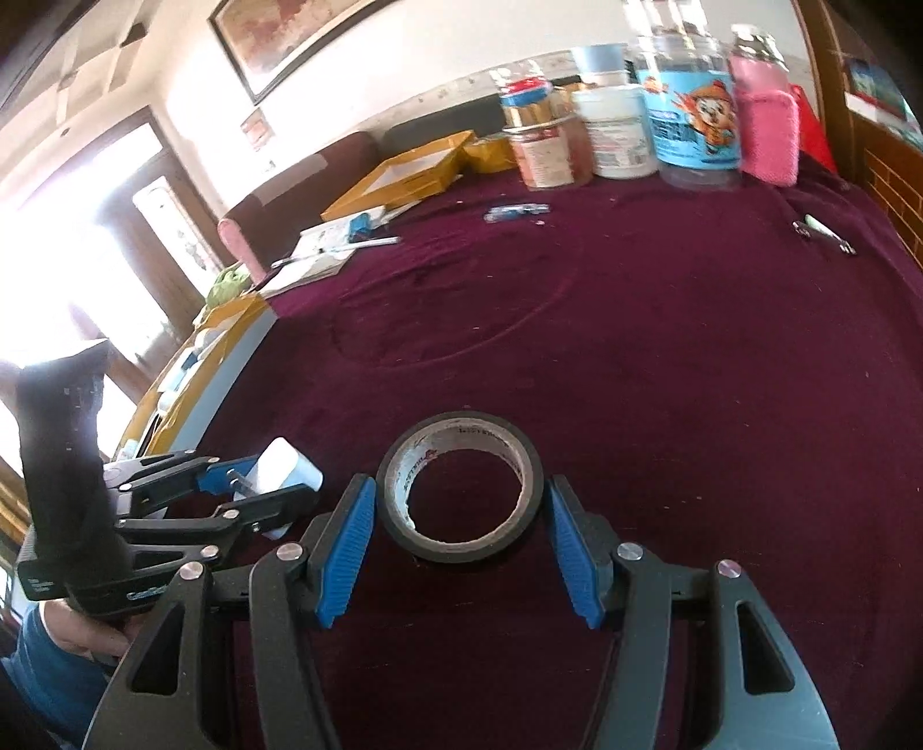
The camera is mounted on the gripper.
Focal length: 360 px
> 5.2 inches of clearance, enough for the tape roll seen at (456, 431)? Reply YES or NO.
YES
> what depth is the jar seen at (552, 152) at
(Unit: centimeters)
30.2 centimeters
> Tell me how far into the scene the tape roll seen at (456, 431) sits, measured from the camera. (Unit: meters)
0.130 meters
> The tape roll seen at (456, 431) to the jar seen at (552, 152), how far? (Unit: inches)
12.9 inches
